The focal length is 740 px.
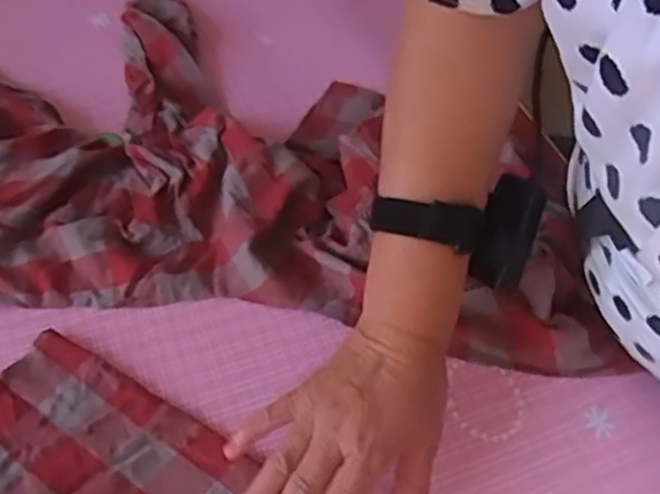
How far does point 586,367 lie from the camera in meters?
0.52

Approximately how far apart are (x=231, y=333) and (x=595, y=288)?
0.25 metres

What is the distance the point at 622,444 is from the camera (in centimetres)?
48.8

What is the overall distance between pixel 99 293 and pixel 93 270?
22 mm

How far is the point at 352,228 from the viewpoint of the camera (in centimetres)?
56.1

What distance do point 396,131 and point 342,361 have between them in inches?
5.59

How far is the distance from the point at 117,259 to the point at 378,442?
248 mm

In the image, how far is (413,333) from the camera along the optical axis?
432mm

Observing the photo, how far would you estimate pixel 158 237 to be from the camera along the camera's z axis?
1.872 ft

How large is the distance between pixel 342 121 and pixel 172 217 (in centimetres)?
18.6

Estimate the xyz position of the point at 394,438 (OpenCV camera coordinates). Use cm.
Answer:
(3.7, 11.0, 41.9)

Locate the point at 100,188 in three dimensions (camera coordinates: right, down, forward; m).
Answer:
(-0.184, -0.046, 0.599)

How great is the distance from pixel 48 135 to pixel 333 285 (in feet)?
0.87

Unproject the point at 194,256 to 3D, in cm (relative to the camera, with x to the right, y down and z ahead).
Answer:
(-10.4, 0.8, 57.2)

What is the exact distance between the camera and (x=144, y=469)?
1.502 ft

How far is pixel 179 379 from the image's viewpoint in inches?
19.87

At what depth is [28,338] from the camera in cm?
51.1

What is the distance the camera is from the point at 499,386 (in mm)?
516
